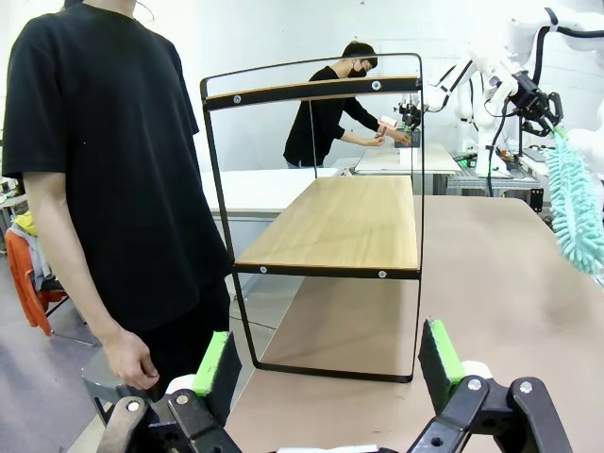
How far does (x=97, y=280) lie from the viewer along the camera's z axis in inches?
18.45

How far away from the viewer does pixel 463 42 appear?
2.612 metres

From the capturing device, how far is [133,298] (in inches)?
20.19

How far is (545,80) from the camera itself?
8.282 ft

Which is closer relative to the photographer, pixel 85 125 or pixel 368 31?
pixel 85 125

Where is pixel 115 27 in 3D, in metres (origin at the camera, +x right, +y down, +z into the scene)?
(-0.327, -0.365, 0.428)

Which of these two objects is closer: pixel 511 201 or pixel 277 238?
pixel 277 238

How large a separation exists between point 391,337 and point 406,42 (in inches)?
124.58

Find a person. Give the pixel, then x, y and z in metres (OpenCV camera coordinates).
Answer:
(103, 180), at (-0.309, -0.095, 0.443)

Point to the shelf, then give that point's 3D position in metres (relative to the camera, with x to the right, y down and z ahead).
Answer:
(344, 222), at (0.047, -0.029, 0.448)

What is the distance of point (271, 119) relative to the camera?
273.5 centimetres

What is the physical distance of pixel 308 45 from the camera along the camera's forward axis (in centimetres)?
296.7

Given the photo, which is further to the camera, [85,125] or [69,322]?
[69,322]

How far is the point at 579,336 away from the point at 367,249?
369mm

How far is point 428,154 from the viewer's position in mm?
2013

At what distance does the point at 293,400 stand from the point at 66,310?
2.315 meters

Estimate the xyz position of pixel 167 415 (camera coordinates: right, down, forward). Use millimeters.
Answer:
(-43, 52, 89)

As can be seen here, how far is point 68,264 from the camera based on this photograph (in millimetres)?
415

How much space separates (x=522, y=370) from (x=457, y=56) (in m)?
3.229
